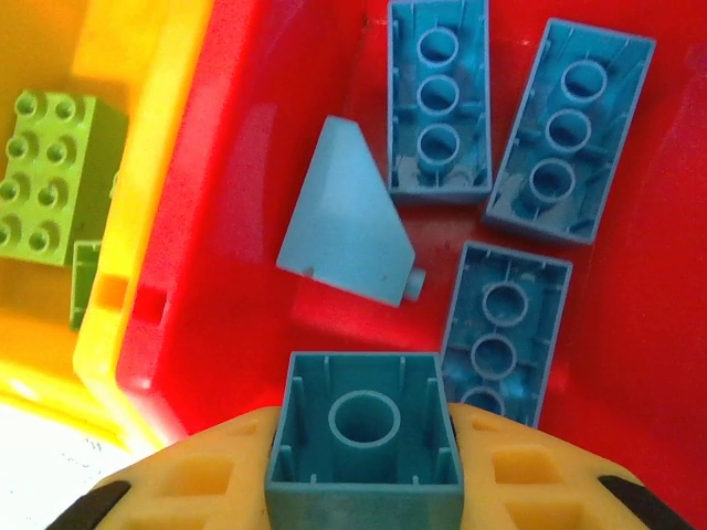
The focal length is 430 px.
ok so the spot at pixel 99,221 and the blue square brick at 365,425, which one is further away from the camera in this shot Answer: The spot at pixel 99,221.
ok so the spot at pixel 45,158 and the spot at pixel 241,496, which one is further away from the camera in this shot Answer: The spot at pixel 45,158.
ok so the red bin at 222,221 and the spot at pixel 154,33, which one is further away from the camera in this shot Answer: The spot at pixel 154,33.
